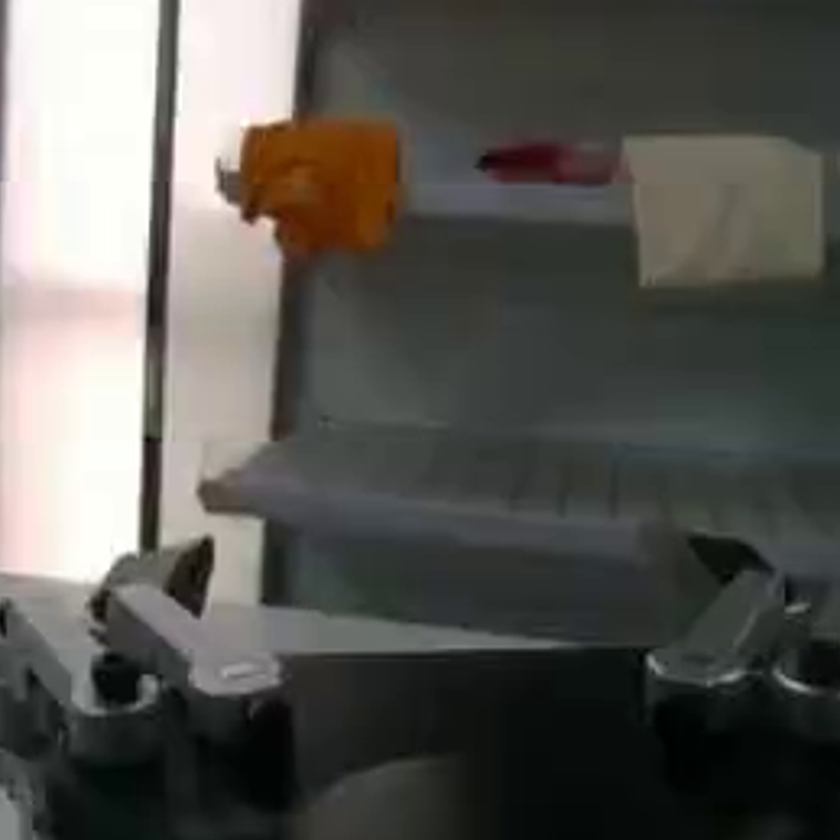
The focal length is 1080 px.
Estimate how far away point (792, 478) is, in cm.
138.6
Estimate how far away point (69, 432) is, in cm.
195.6
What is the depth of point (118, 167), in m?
1.893
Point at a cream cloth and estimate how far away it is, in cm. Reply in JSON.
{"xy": [731, 218], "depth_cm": 111.9}
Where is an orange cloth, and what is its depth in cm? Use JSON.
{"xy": [319, 167], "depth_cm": 118.5}
